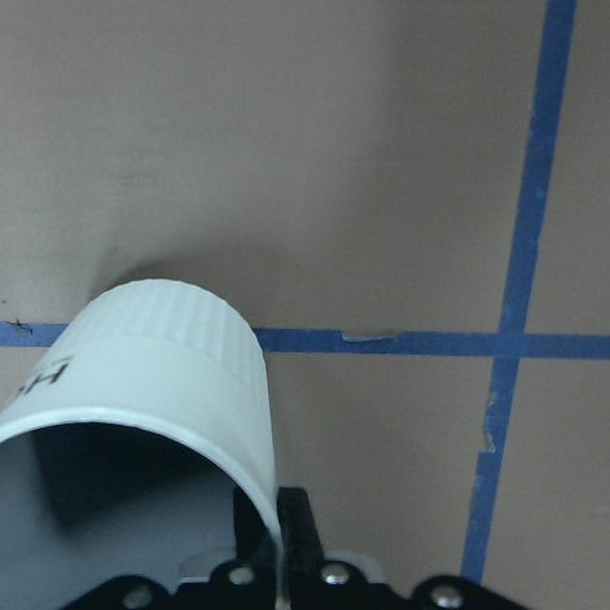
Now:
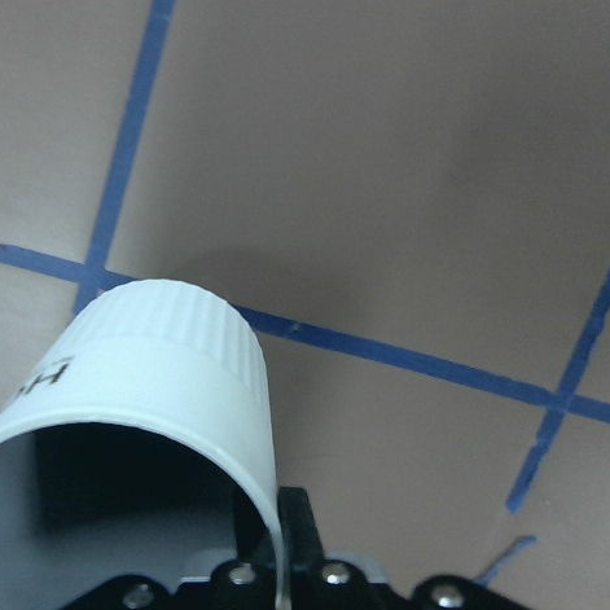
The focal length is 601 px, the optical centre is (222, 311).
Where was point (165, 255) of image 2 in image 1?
[602, 300]
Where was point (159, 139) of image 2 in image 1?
[585, 160]
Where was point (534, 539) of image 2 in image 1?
out of view
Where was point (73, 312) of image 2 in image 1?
[492, 392]
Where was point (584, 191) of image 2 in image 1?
out of view
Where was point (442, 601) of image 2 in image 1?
on the gripper
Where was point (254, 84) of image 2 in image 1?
out of view
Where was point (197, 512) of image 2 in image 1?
moved
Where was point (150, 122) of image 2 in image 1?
[571, 142]
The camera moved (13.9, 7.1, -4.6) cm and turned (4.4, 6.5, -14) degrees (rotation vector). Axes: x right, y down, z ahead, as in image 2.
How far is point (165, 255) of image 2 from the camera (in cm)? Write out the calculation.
In image 1: (602, 300)
Lens distortion: small
Corrected for the turn = (602, 300) rotated by (-4.4, -6.5, 14) degrees = (502, 424)
Parallax in x = 502 − 165 = 337 px
Pixels from centre = 502 − 222 = 280 px
Depth = (focal length × move right − pixels from centre × move ahead) / parallax = (601 × 13.9 − 280 × (-4.6)) / 337 = (8353.9 − (-1288)) / 337 = 9641.9 / 337 = 28.6 cm
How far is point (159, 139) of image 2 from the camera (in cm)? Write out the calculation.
In image 1: (585, 160)
Lens distortion: small
Corrected for the turn = (585, 160) rotated by (-4.4, -6.5, 14) degrees = (513, 293)
Parallax in x = 513 − 159 = 354 px
Pixels from centre = 513 − 222 = 291 px
Depth = (focal length × move right − pixels from centre × move ahead) / parallax = (601 × 13.9 − 291 × (-4.6)) / 354 = (8353.9 − (-1338.6)) / 354 = 9692.5 / 354 = 27.4 cm
